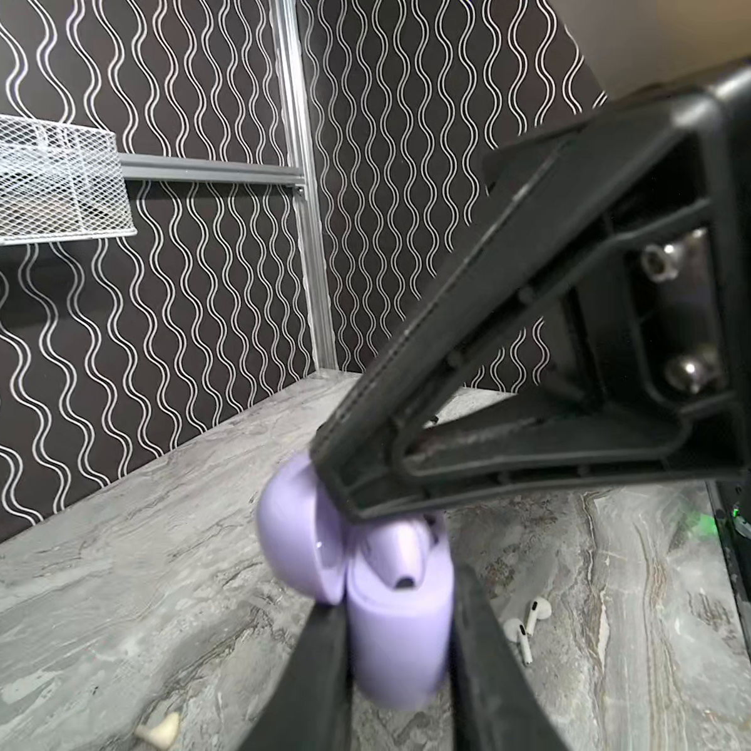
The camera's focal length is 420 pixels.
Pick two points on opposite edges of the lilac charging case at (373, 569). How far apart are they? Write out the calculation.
Real span ≈ 2.8 cm
Edges: (326, 605), (444, 518)
Span in the image = √((444 − 326)² + (605 − 518)²) = 147 px
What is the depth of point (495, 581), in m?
0.387
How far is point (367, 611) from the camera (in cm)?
7.3
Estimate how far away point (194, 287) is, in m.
0.733
